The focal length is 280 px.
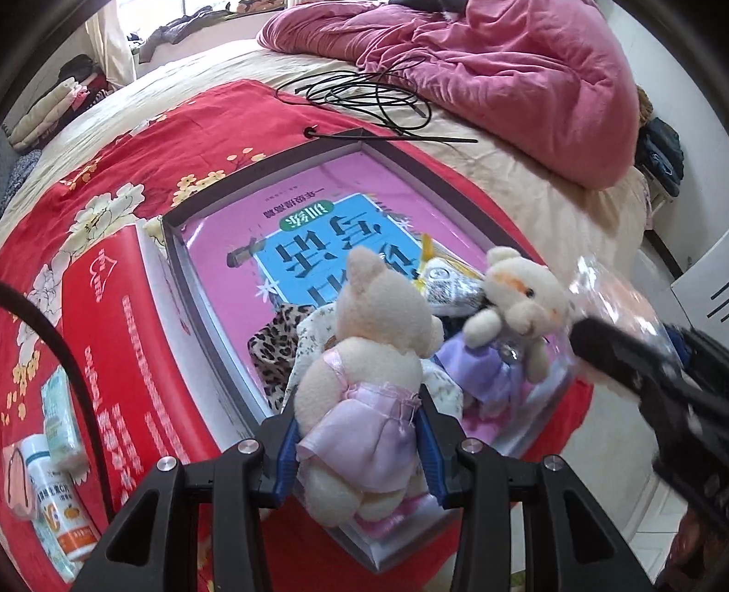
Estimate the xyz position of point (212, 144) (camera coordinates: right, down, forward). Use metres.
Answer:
(-0.205, -0.213, 0.307)

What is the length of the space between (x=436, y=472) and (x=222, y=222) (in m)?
0.244

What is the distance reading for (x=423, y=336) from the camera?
109 mm

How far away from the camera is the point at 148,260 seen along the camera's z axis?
12.3 centimetres

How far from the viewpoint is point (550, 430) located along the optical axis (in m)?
0.161

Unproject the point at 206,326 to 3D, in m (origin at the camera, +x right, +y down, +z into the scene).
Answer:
(-0.108, 0.019, 0.172)

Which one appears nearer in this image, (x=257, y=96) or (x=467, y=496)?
(x=467, y=496)

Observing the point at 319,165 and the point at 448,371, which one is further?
the point at 319,165

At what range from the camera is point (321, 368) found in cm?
9.4

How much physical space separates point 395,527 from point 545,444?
125mm

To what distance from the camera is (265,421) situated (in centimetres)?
8.6

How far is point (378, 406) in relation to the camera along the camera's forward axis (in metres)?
0.086

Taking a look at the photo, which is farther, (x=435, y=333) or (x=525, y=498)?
(x=435, y=333)

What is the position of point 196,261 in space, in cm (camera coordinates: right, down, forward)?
(-13.8, -3.1, 20.3)

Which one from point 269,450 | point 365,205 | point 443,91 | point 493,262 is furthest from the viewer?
point 443,91

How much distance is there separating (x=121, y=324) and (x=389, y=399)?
123 millimetres

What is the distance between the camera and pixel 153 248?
13.8cm

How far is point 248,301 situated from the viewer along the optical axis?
0.631 feet

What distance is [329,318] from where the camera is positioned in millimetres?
126

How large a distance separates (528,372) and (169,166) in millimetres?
443

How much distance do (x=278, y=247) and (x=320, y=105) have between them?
1.016 feet

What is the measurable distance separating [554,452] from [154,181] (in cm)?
50.7

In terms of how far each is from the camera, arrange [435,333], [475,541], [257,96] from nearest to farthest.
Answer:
[475,541], [435,333], [257,96]
